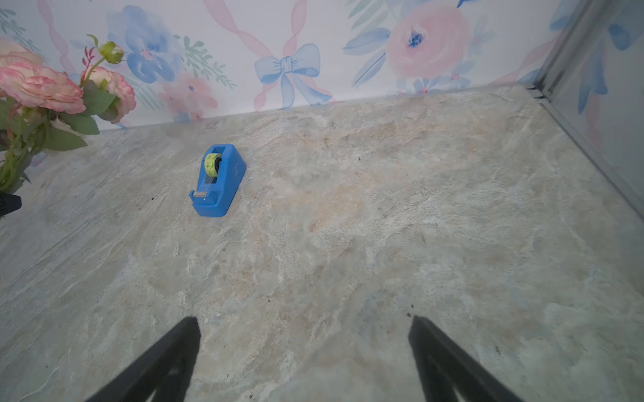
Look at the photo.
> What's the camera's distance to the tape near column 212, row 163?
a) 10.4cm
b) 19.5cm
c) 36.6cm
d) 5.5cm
c
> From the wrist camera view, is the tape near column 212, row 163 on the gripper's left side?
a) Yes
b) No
a
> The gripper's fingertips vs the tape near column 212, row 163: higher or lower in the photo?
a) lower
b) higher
a
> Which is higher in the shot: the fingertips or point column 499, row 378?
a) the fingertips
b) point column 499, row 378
a
